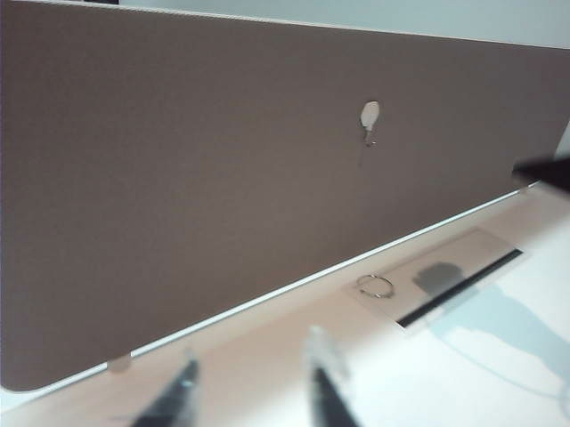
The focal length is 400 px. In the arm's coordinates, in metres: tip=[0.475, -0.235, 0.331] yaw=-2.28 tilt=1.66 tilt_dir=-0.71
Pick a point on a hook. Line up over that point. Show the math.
Hook: at (370, 116)
Where the gripper would land: below the picture
Gap right in the picture: about 0.105 m
Gap up in the picture: about 0.432 m
Picture right, in the arm's axes = (cos(yaw), sin(yaw)) = (cos(-2.28), sin(-2.28)) = (-0.651, -0.759)
Picture up, in the arm's axes = (-sin(yaw), cos(yaw)) = (0.759, -0.651)
Move = gap right * picture right + gap up * picture up = 0.105 * (-0.651, -0.759) + 0.432 * (0.759, -0.651) = (0.260, -0.361) m
Target = tip + move = (0.475, -0.235) + (0.260, -0.361) = (0.735, -0.596) m
Distance to move = sqrt(0.260^2 + (-0.361)^2) = 0.445 m
Lined up before the move (within 0.02 m)? 0.445 >= 0.02, so no
